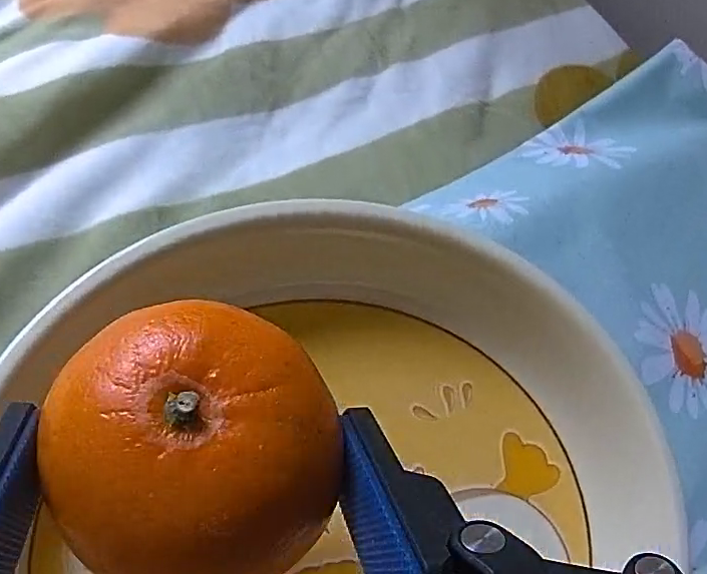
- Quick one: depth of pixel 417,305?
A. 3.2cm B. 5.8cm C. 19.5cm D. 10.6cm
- C. 19.5cm
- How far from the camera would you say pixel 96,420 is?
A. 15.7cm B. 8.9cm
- B. 8.9cm
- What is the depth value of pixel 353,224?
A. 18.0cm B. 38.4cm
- A. 18.0cm
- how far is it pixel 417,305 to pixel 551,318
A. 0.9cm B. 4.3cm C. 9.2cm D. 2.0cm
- B. 4.3cm
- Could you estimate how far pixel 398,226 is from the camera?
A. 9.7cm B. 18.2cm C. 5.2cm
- B. 18.2cm
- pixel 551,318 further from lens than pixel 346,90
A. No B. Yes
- A. No
